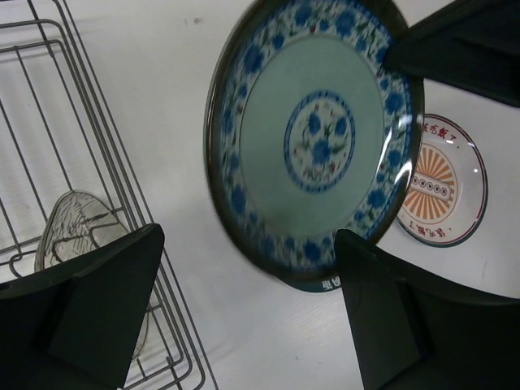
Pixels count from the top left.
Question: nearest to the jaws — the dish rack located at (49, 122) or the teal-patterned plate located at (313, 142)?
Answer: teal-patterned plate

